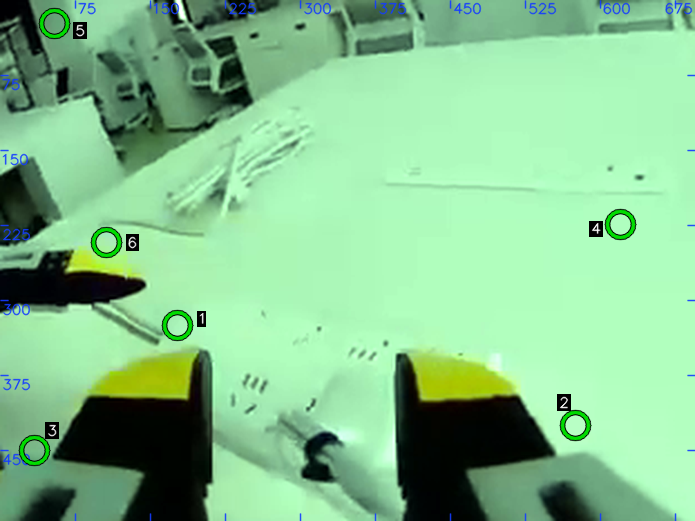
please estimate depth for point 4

32.9cm

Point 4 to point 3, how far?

46.6cm

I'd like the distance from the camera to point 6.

52.3cm

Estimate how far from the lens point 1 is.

31.7cm

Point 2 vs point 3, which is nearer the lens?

point 2

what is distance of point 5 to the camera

371.7cm

